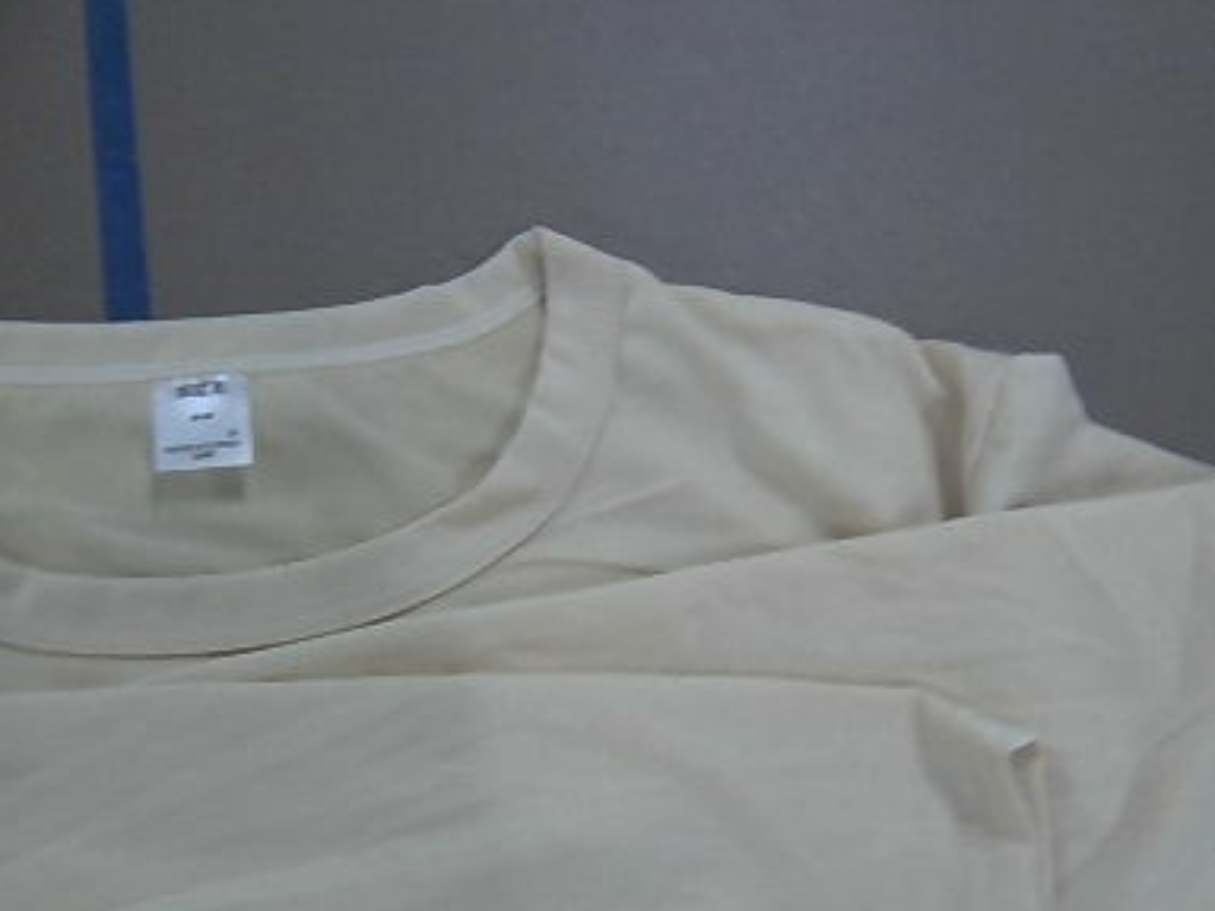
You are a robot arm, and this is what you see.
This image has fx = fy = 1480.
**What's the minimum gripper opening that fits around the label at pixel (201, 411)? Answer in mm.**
Approximately 21 millimeters.

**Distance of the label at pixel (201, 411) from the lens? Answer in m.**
Approximately 0.34 meters.

